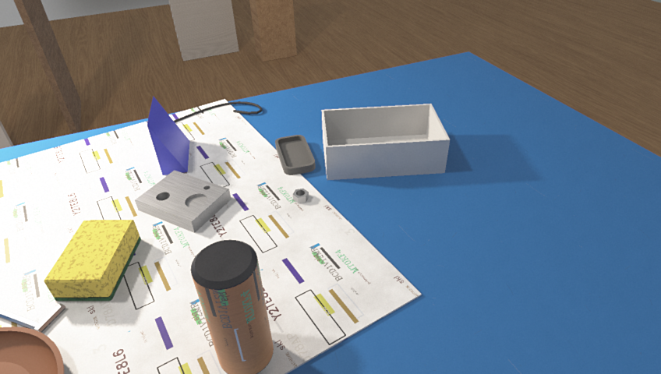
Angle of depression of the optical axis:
38 deg
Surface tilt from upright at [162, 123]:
23 deg
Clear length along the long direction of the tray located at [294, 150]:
8 centimeters
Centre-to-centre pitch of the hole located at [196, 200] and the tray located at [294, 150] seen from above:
18 centimeters
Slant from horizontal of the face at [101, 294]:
89 deg
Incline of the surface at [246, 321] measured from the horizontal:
90 deg
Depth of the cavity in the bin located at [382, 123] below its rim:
5 centimeters
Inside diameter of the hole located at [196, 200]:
3 centimeters
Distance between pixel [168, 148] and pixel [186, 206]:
12 centimeters
